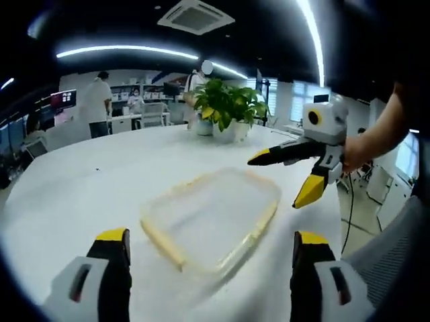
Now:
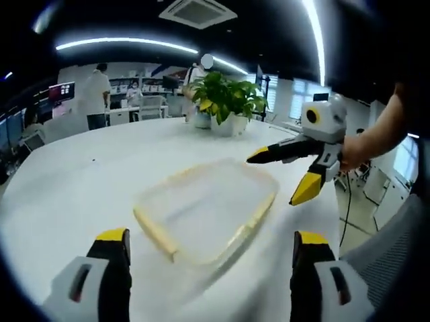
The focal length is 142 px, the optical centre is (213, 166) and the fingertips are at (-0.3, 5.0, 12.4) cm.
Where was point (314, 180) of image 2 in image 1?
[316, 182]
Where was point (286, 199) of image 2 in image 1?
[289, 203]
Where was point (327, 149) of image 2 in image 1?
[329, 151]
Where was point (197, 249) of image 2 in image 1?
[202, 257]
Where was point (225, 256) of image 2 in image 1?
[230, 265]
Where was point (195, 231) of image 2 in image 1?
[200, 240]
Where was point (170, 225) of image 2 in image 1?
[174, 233]
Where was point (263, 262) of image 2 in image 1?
[266, 267]
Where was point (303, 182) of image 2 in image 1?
[306, 185]
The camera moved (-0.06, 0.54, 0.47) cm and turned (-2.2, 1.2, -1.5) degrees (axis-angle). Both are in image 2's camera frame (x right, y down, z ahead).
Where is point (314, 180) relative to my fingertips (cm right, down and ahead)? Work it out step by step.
Same point in image 1: (316, 182)
Lens distortion: too large to triangulate
Depth by eye ≈ 13.4 cm
Right of the camera ≈ 11.7 cm
Down from the camera ≈ 1.6 cm
From the fingertips = (right, down, depth) − fingertips = (11.7, 1.6, 13.4) − (-0.3, 5.0, 12.4) = (12.0, -3.4, 1.0) cm
Would the fingertips close on that exact spot? no
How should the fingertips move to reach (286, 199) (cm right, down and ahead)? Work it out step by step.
Same point in image 1: (289, 203)
Lens distortion: too large to triangulate
Depth by eye ≈ 26.8 cm
Right of the camera ≈ 15.6 cm
Down from the camera ≈ 7.1 cm
From the fingertips = (right, down, depth) − fingertips = (15.6, 7.1, 26.8) − (-0.3, 5.0, 12.4) = (15.9, 2.1, 14.4) cm
Would the fingertips close on that exact spot? no
